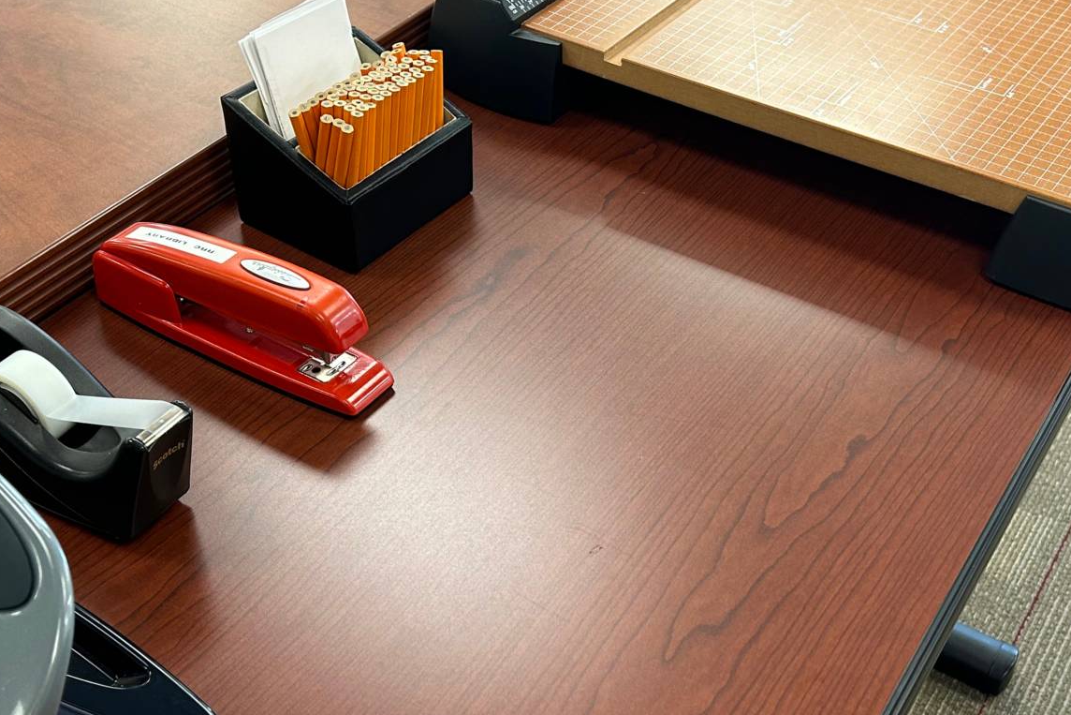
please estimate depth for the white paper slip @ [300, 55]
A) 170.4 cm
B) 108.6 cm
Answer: B
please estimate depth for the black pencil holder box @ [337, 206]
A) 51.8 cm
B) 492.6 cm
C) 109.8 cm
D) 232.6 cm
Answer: C
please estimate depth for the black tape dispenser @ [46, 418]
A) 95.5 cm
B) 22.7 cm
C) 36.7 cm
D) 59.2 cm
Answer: A
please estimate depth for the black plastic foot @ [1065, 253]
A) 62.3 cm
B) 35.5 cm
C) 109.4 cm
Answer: C
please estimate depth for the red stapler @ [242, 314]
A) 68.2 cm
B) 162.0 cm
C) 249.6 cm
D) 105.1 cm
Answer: D
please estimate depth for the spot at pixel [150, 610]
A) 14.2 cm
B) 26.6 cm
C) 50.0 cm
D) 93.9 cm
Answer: D
